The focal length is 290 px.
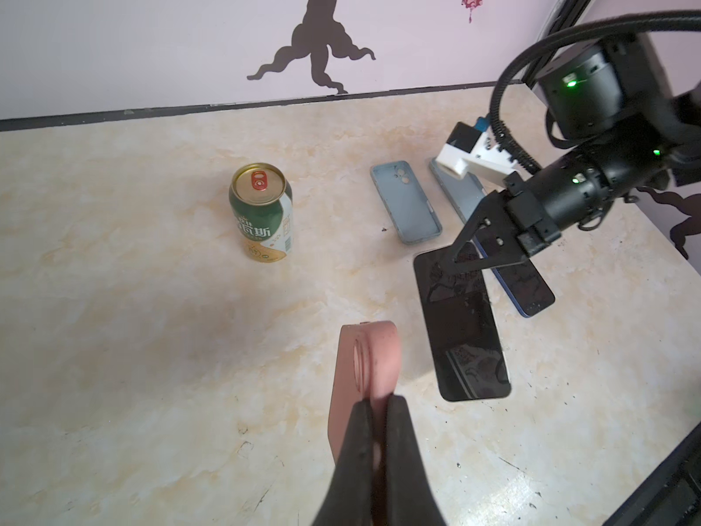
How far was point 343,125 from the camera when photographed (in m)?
0.545

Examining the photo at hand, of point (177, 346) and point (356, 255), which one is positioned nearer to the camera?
point (177, 346)

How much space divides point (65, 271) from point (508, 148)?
19.91 inches

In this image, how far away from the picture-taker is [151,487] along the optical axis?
0.951ft

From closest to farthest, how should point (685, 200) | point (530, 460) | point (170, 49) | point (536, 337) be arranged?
point (530, 460) → point (536, 337) → point (170, 49) → point (685, 200)

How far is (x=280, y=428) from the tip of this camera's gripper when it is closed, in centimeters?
26.5

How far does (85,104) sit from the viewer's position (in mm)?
474

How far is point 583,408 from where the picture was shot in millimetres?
372

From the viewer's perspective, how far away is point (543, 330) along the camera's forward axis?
1.359 feet

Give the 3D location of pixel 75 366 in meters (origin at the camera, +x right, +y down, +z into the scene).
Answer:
(-0.275, 0.097, 0.323)

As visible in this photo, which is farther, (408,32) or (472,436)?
(408,32)

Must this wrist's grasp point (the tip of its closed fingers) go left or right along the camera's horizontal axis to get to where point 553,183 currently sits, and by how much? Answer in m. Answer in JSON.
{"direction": "right", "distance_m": 0.174}

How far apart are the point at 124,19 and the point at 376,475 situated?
0.581 metres

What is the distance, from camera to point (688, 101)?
0.647 feet

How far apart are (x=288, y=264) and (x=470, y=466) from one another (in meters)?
0.314

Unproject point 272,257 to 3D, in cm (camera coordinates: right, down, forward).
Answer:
(-9.7, -0.8, 38.2)

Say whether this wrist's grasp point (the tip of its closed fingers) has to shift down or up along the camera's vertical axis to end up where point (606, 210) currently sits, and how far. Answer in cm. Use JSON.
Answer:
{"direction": "up", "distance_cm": 9.1}

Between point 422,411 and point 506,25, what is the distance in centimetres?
79.9

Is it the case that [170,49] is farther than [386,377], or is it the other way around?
[170,49]

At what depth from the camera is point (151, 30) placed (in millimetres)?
430

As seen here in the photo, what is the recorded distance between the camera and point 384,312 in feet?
1.291

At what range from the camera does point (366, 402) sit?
3.57 inches

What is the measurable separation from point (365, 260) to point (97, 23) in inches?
18.19

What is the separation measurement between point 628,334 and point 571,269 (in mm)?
120

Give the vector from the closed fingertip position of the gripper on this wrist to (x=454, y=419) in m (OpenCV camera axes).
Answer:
(0.117, 0.127, 0.250)

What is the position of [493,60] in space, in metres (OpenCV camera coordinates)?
(0.368, -0.486, 0.709)

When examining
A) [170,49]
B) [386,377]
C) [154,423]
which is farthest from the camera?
[170,49]
